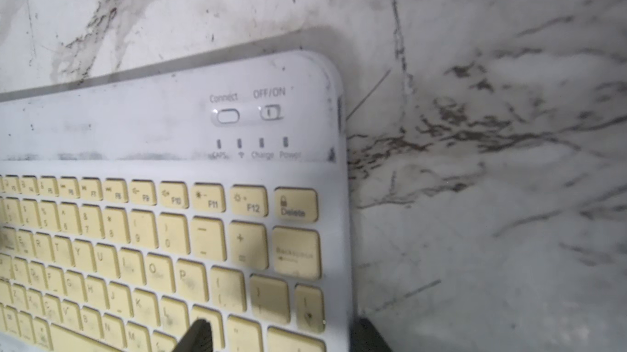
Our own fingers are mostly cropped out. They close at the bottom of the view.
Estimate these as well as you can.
**How far off is the pale yellow keypad at pixel <246, 195> from the hand's fingertips, in inches?**
~1.7 inches

